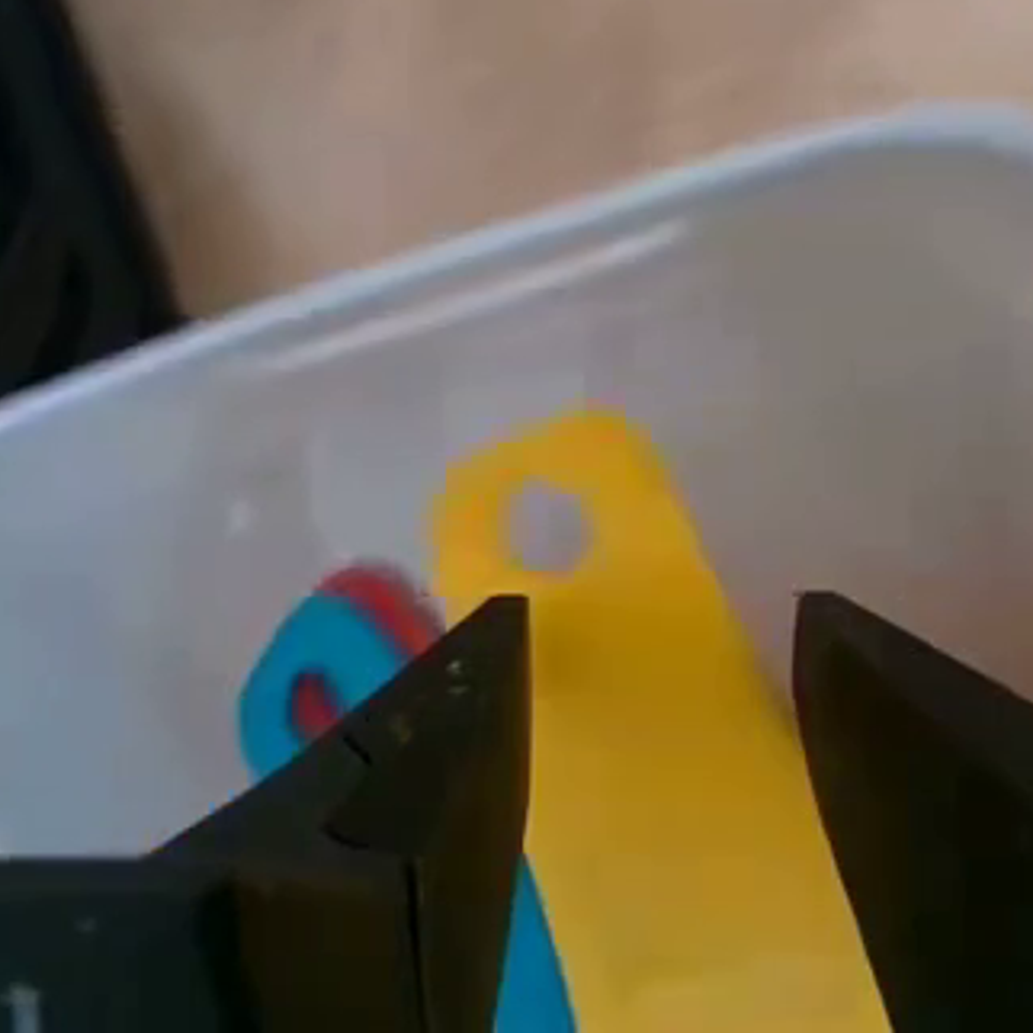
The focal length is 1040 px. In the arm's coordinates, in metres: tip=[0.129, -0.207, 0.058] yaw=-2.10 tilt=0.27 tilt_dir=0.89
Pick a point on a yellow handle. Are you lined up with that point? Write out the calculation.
Yellow handle: at (623, 617)
Going straight down, the gripper lands at: (667, 612)
Offset right in the picture ~ -0.005 m
Offset up in the picture ~ -0.001 m
Picture right, in the arm's axes = (cos(yaw), sin(yaw)) = (cos(-2.10), sin(-2.10)) = (-0.505, -0.863)
Picture up, in the arm's axes = (-sin(yaw), cos(yaw)) = (0.863, -0.505)
Move = offset right * picture right + offset up * picture up = -0.005 * (-0.505, -0.863) + (-0.001) * (0.863, -0.505) = (0.002, 0.005) m
Target = tip + move = (0.129, -0.207) + (0.002, 0.005) = (0.131, -0.202) m
Length of the move = sqrt(0.002**2 + 0.005**2) = 0.005 m
Lined up (within 0.02 m)? 0.005 < 0.02, so yes
